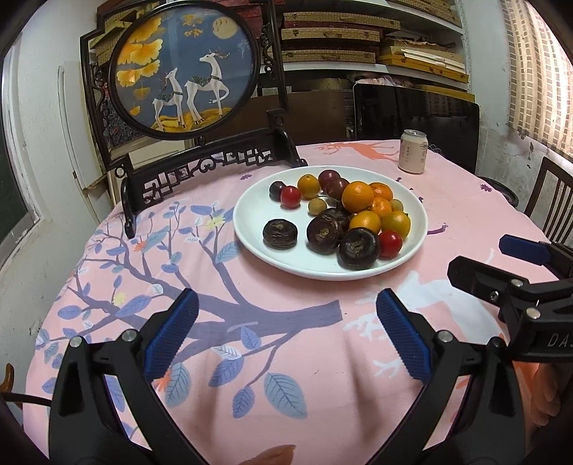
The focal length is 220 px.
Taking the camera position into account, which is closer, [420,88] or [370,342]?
[370,342]

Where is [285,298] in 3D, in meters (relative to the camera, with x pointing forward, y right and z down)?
(0.208, -0.001, 0.071)

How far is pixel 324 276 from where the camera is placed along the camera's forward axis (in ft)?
0.603

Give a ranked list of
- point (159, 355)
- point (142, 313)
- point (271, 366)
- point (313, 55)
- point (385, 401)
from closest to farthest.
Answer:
point (159, 355), point (385, 401), point (271, 366), point (142, 313), point (313, 55)

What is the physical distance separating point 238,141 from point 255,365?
0.409 meters

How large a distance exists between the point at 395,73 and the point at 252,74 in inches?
42.51

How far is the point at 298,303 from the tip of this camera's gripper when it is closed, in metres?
0.082

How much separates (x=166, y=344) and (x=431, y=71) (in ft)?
5.067

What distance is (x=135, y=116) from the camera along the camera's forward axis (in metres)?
0.291

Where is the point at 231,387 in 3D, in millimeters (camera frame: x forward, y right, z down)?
(137, -44, 128)

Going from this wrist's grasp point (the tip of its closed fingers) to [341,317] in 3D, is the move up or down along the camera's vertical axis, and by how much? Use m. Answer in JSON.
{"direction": "down", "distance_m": 0.047}

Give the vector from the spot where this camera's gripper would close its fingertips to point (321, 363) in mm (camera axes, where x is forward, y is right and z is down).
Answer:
(20, 29, 75)

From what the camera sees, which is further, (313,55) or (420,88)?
(420,88)

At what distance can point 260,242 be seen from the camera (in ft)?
0.859

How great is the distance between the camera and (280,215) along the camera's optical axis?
315 millimetres

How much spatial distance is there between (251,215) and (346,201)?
0.418 feet

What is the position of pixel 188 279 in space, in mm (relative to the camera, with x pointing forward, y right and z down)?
(237, -115, 62)

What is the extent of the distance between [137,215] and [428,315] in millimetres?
503

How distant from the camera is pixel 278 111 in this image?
0.436 metres

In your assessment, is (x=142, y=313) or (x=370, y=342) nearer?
(x=370, y=342)

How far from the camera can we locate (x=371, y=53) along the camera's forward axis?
33.77 inches

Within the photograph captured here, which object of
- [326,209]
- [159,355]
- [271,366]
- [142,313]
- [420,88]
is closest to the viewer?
[159,355]

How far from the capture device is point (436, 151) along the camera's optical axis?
1055 mm

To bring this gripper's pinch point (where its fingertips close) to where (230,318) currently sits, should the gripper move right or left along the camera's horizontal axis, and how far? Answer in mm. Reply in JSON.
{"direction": "left", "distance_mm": 53}

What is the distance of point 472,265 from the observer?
0.280ft

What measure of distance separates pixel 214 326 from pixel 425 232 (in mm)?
242

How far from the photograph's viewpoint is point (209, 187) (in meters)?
0.436
